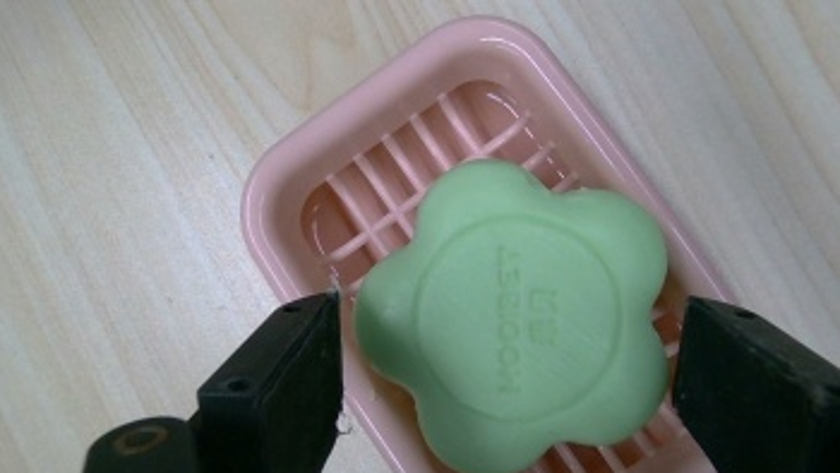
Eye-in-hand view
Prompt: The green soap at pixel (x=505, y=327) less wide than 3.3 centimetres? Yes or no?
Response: No.

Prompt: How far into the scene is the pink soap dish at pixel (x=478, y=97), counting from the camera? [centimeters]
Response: Looks like 13.0 centimetres.

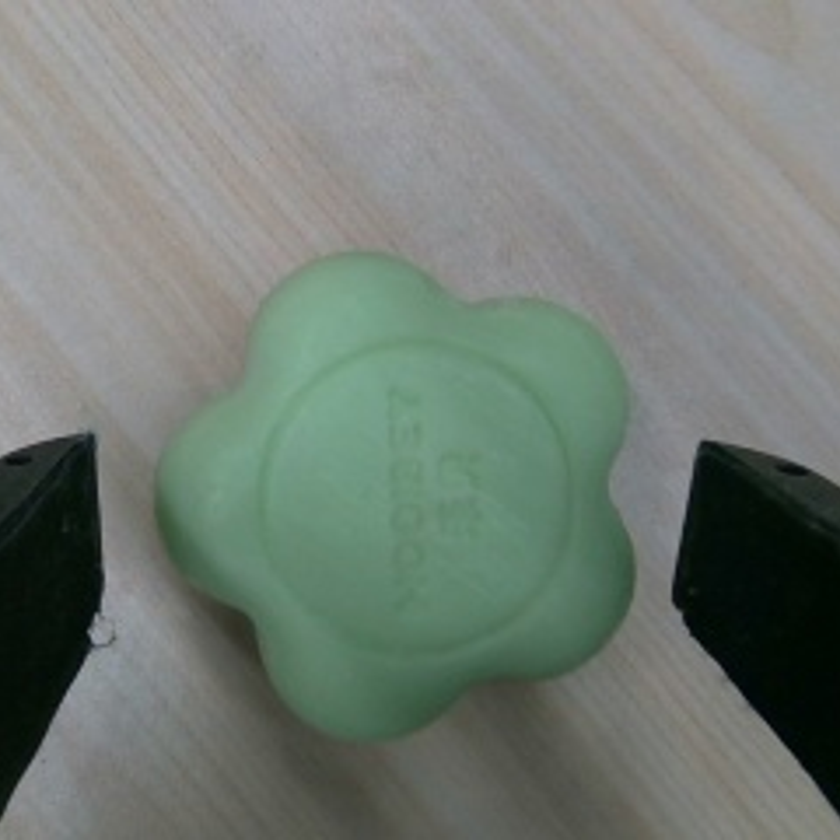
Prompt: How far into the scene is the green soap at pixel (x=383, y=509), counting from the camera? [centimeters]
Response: Looks like 9.5 centimetres.

